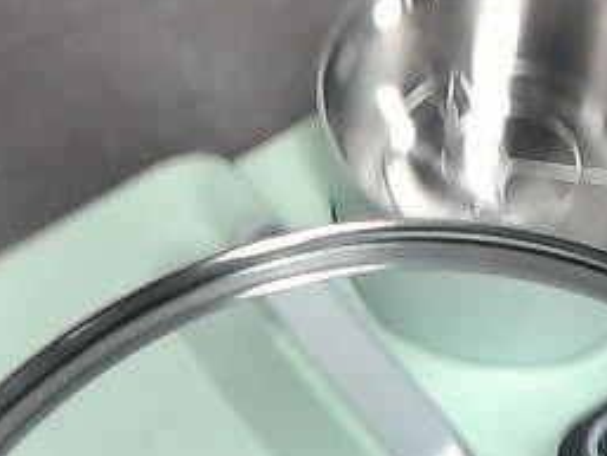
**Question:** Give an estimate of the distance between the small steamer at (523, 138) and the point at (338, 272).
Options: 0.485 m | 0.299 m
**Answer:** 0.299 m

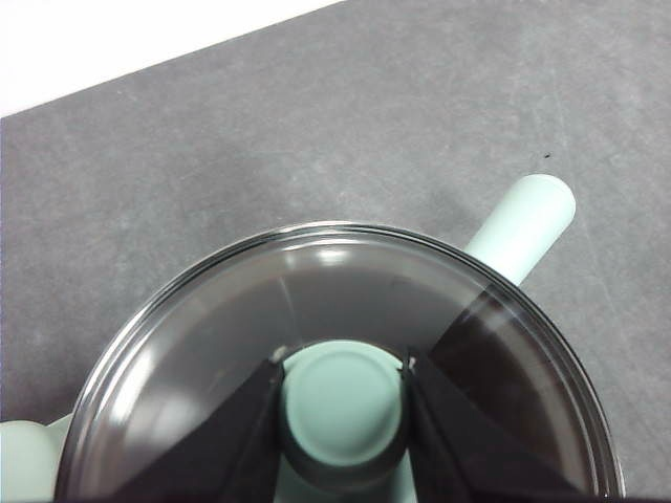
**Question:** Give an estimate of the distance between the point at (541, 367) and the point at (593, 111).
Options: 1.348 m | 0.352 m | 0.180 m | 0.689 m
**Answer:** 0.352 m

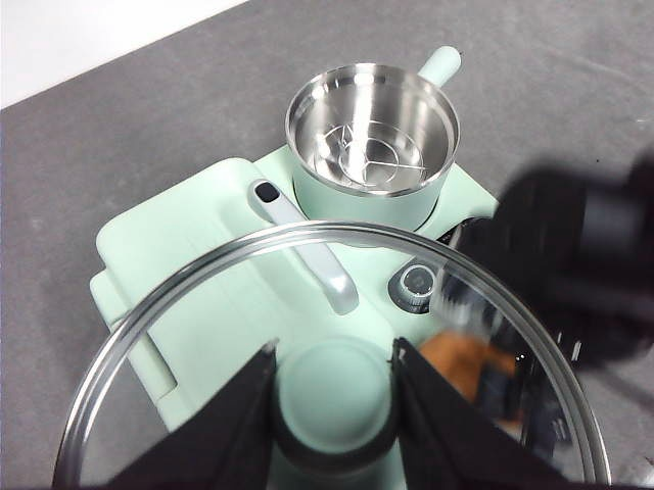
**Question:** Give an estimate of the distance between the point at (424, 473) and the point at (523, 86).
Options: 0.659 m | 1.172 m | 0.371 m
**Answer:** 0.659 m

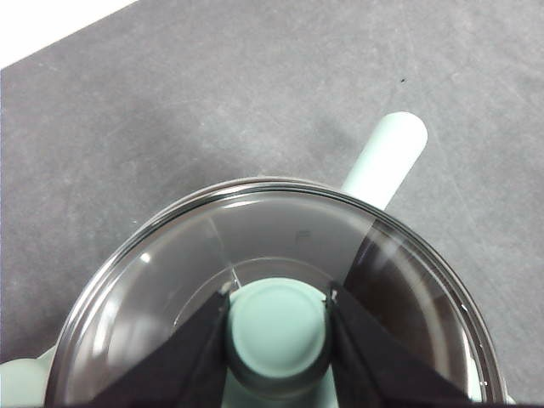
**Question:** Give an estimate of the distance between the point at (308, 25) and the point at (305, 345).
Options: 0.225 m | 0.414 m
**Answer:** 0.414 m

